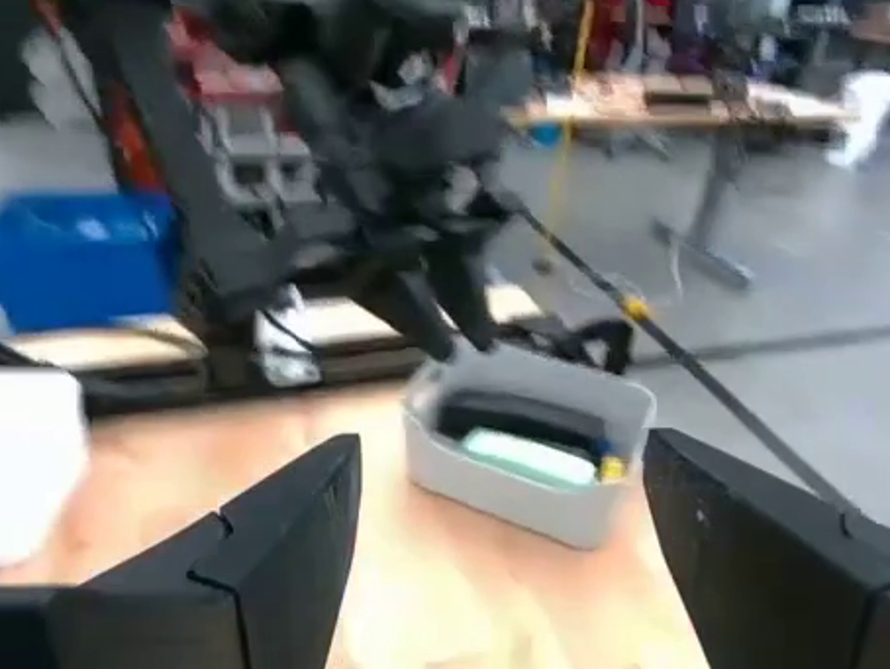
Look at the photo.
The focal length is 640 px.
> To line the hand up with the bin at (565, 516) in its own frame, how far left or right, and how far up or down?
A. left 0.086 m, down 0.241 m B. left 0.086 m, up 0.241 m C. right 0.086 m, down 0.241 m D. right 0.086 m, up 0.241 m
C. right 0.086 m, down 0.241 m
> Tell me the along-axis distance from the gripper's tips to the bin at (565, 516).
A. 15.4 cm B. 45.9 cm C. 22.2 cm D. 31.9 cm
D. 31.9 cm
